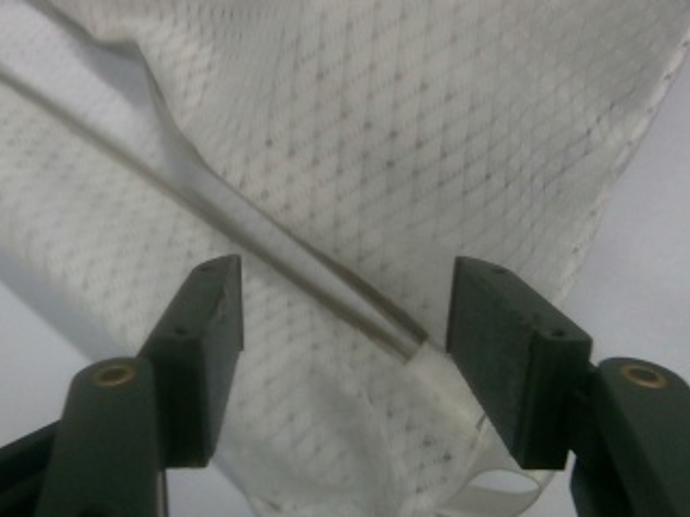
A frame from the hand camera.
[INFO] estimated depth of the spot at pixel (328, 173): 5.7 inches
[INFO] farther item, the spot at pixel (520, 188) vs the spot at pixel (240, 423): The spot at pixel (520, 188)
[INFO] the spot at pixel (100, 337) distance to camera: 5.7 inches
